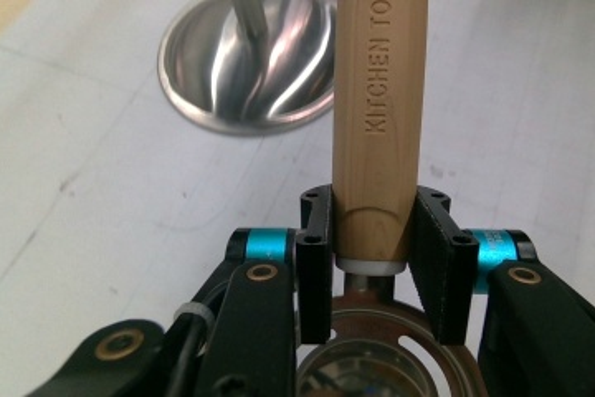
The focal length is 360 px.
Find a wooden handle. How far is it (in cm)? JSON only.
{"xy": [382, 25], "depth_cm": 8.7}
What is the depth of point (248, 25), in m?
0.243
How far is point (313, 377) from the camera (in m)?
0.085
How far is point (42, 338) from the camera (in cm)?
19.1
